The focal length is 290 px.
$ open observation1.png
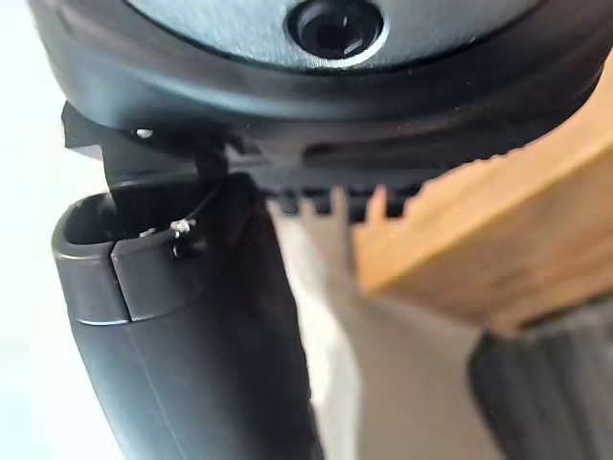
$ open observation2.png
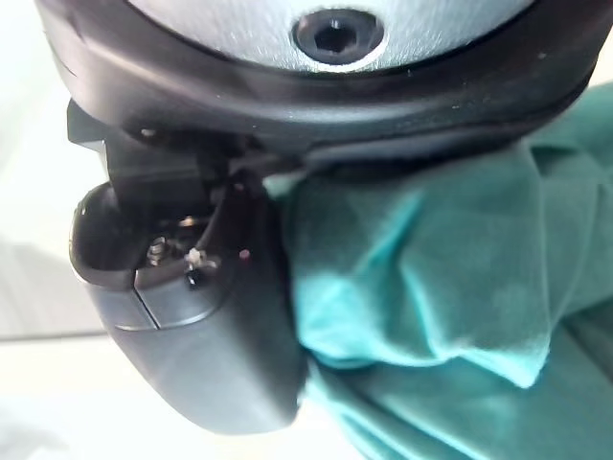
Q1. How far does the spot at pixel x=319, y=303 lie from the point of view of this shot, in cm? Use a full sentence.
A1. The photo places the spot at pixel x=319, y=303 at a depth of 7.4 cm.

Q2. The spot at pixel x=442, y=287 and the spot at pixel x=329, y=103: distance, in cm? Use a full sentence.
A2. The spot at pixel x=442, y=287 and the spot at pixel x=329, y=103 are 4.9 cm apart.

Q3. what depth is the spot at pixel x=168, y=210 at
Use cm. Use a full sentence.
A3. Along the camera's viewing axis, the spot at pixel x=168, y=210 is 6.0 cm out.

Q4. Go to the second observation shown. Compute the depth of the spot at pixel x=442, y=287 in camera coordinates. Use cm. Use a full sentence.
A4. The scene depth at the spot at pixel x=442, y=287 is 6.9 cm.

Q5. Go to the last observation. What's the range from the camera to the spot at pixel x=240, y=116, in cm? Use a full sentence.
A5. Measured from the camera, the spot at pixel x=240, y=116 is 5.3 cm away.

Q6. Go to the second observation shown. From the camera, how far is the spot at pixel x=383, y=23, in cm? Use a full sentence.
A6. The spot at pixel x=383, y=23 has a depth from the camera of 4.3 cm.

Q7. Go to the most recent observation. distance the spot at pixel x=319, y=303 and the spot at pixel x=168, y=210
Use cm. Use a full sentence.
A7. Between the spot at pixel x=319, y=303 and the spot at pixel x=168, y=210, the distance is 4.2 cm.

